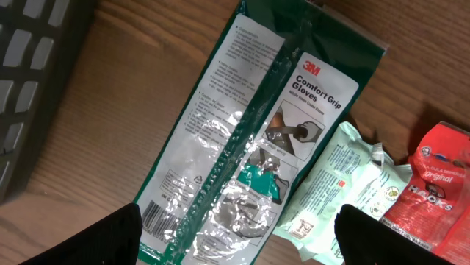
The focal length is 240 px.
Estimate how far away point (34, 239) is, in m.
0.261
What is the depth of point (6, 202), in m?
0.246
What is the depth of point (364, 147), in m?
0.216
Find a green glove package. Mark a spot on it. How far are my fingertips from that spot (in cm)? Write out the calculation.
Where the fingertips would meet: at (234, 217), depth ≈ 9.5 cm
Green glove package: at (289, 68), depth ≈ 21.1 cm
Forward = object depth − fingertip depth = 21.1 − 9.5 = 11.6 cm
Right of the fingertips ≈ 4.8 cm
Down from the fingertips ≈ -9.0 cm
Straight-line distance = √(forward² + right² + down²) = √(11.6² + 4.8² + (-9.0)²) = 15.4 cm
